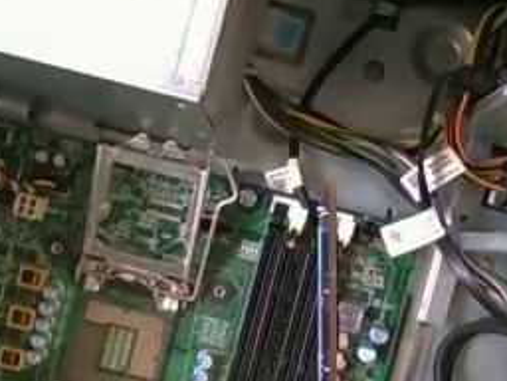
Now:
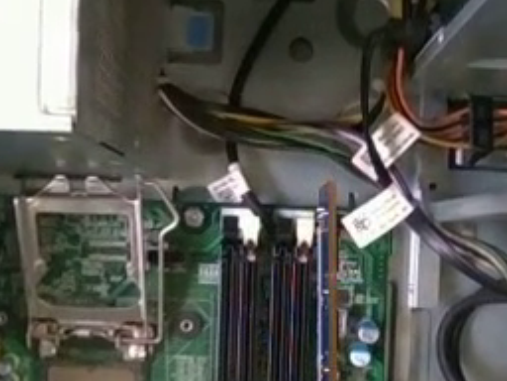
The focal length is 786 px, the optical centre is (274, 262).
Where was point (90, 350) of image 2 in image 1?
[129, 293]
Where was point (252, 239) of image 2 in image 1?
[296, 228]
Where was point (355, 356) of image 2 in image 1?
[362, 352]
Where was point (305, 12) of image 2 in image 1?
[385, 39]
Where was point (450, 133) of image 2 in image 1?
[490, 175]
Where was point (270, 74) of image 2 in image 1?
[341, 86]
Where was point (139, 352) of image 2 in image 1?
[172, 305]
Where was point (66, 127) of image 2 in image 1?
[193, 98]
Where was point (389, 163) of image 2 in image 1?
[432, 189]
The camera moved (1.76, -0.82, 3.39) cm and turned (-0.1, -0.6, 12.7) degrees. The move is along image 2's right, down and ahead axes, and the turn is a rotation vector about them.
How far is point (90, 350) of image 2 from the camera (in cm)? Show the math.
Same point in image 1: (129, 293)
Lens distortion: small
Without the rotation = (129, 293) rotated by (0.1, 0.6, -12.7) degrees = (148, 322)
Parallax in x = 148 − 90 = 58 px
Pixels from centre = 148 − 274 = -126 px
Depth = (focal length × move right − pixels from centre × move ahead) ÷ parallax = (786 × 1.76 − (-126) × 3.39) ÷ 58 = (1383.36 − (-427.14)) ÷ 58 = 1810.5 ÷ 58 = 31.2 cm
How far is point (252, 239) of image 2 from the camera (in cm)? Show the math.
Same point in image 1: (296, 228)
Lens distortion: small
Without the rotation = (296, 228) rotated by (0.1, 0.6, -12.7) degrees = (296, 222)
Parallax in x = 296 − 252 = 44 px
Pixels from centre = 296 − 274 = 22 px
Depth = (focal length × move right − pixels from centre × move ahead) ÷ parallax = (786 × 1.76 − 22 × 3.39) ÷ 44 = (1383.36 − 74.58) ÷ 44 = 1308.78 ÷ 44 = 29.7 cm
